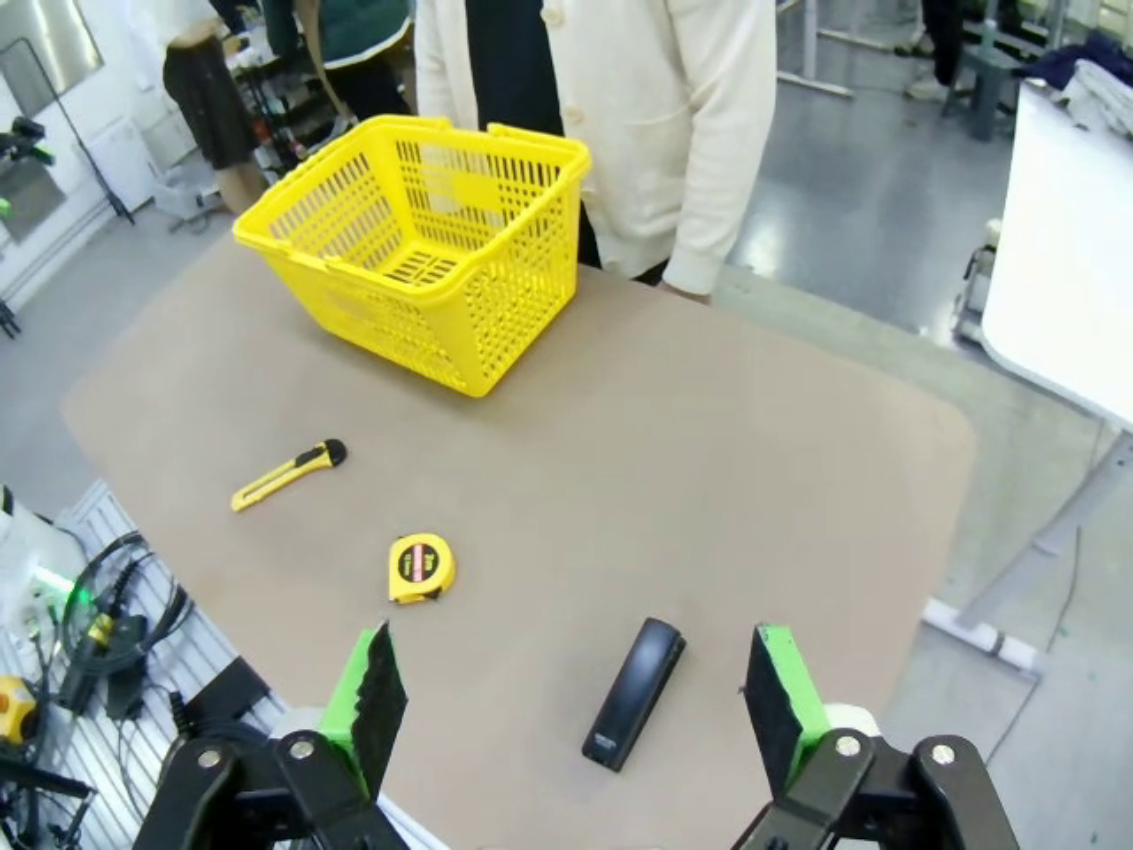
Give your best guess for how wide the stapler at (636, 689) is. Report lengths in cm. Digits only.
3.4
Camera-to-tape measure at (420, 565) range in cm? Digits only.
54.8
